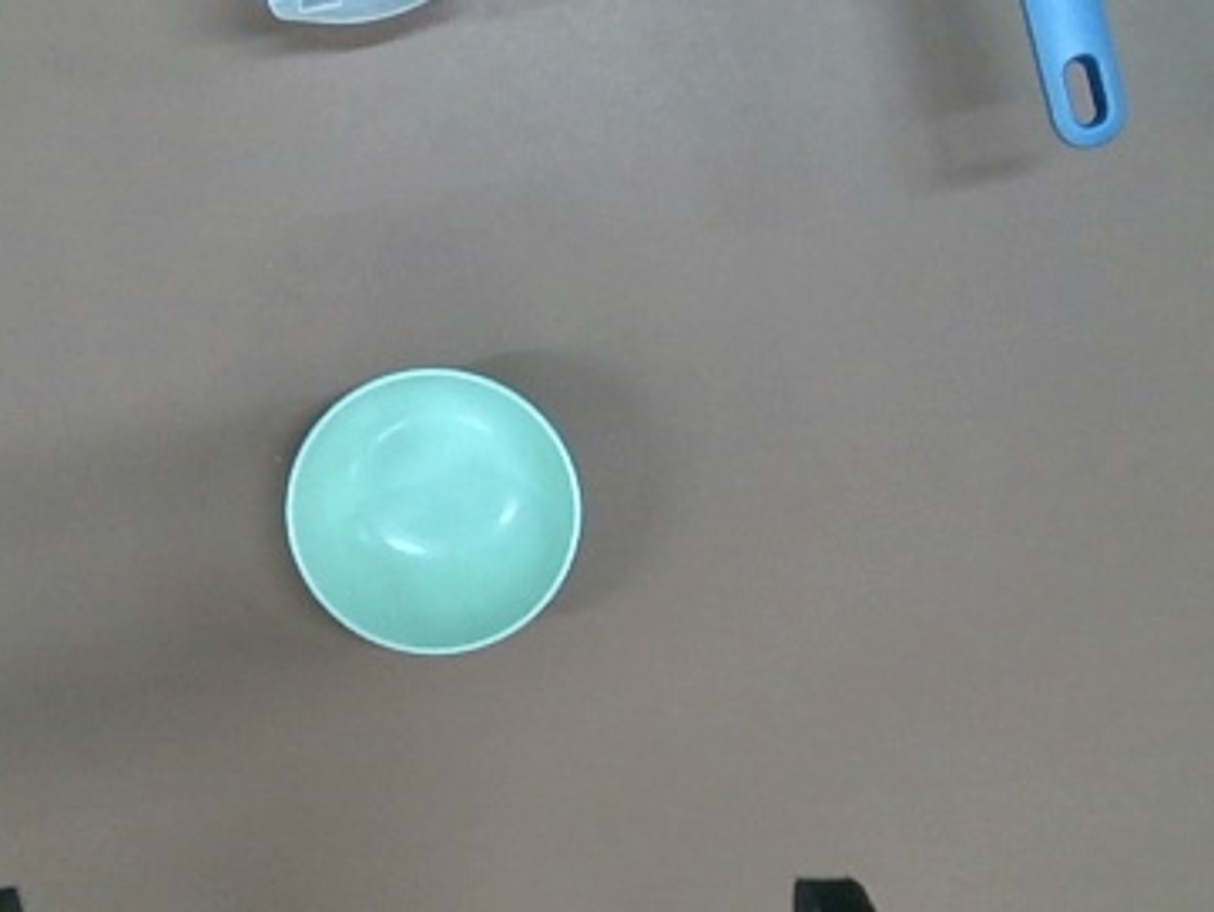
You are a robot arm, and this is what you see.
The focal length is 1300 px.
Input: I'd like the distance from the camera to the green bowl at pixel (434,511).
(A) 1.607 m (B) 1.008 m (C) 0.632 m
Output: (C)
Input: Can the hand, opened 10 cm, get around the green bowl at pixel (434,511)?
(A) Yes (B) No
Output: (B)
